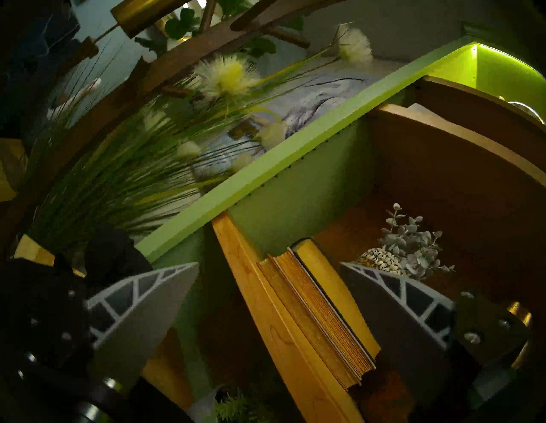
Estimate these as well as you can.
is the point at (310, 260) closer than 10 cm to the camera
[1] Yes [2] No
Answer:
2
Please report the distance between the lens and the point at (100, 127).
[1] 19.6 cm [2] 8.9 cm [3] 43.0 cm [4] 4.0 cm
Answer:
3
Report the depth value at the point at (146, 352).
[1] 6.6 cm [2] 12.1 cm [3] 3.6 cm [4] 2.0 cm
Answer:
1
How far away from the viewer does the point at (365, 19) sit?
[1] 109.1 cm [2] 362.2 cm [3] 59.9 cm [4] 198.8 cm
Answer:
1
Need depth of the point at (188, 34) from the camera.
[1] 210.6 cm [2] 113.1 cm
Answer:
2
farther from camera: the point at (260, 7) or the point at (363, 206)?
[1] the point at (260, 7) [2] the point at (363, 206)
Answer:
2
